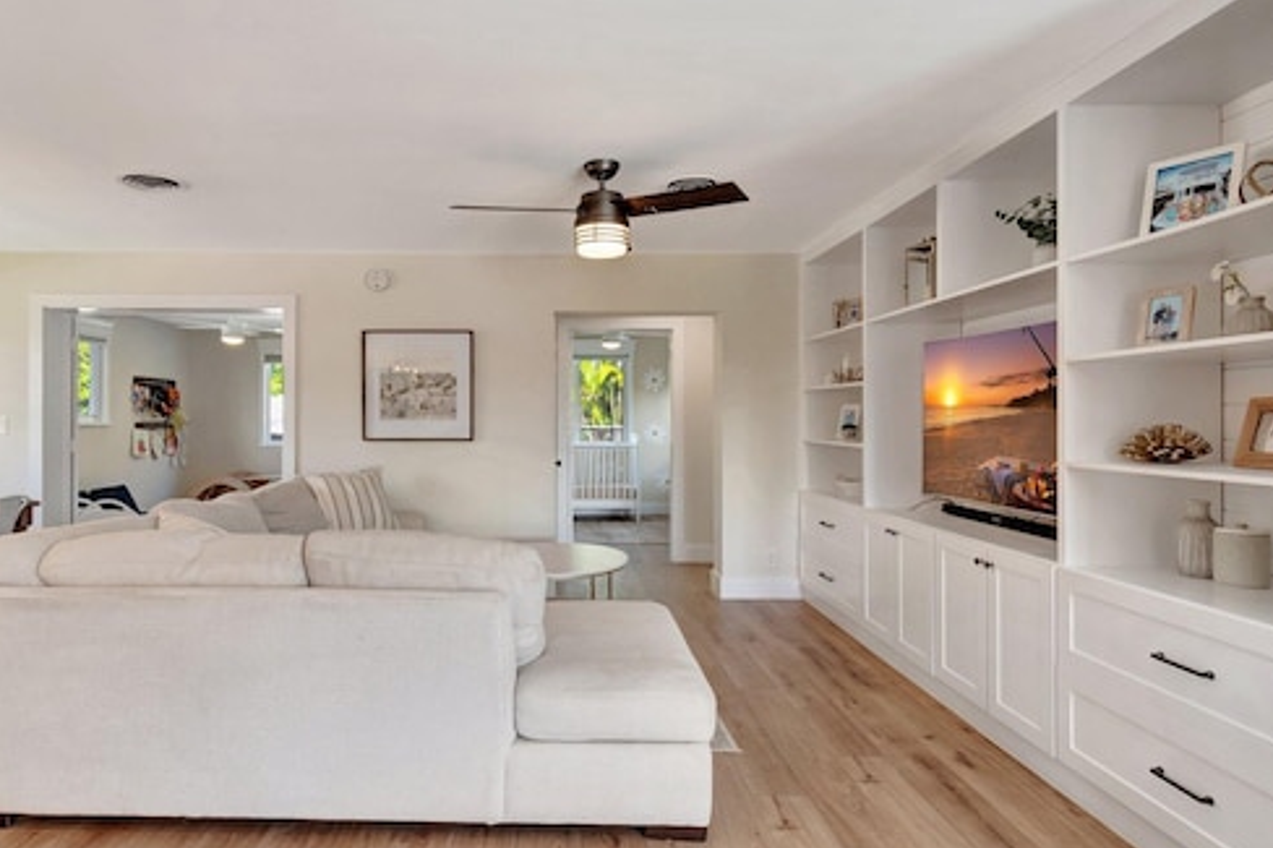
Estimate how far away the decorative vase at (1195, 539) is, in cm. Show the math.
Edge pixels: (1196, 498), (1192, 578)
Physical size ≈ 23.6 cm
Size in pixels = √((1196 − 1192)² + (578 − 498)²) = 80 px
Focal length ≈ 780 px
Depth = focal length × physical size / size in pixels = 780 × 23.6 / 80 = 230.1 cm
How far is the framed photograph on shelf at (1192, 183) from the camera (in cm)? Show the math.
Edge pixels: (1143, 233), (1243, 145)
Physical size ≈ 38.9 cm
Size in pixels = √((1243 − 1143)² + (233 − 145)²) = 133 px
Depth = focal length × physical size / size in pixels = 780 × 38.9 / 133 = 228.1 cm
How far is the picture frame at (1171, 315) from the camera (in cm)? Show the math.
Edge pixels: (1167, 288), (1167, 343)
Physical size ≈ 16.5 cm
Size in pixels = 343 − 288 = 55 px
Depth = focal length × physical size / size in pixels = 780 × 16.5 / 55 = 234.0 cm
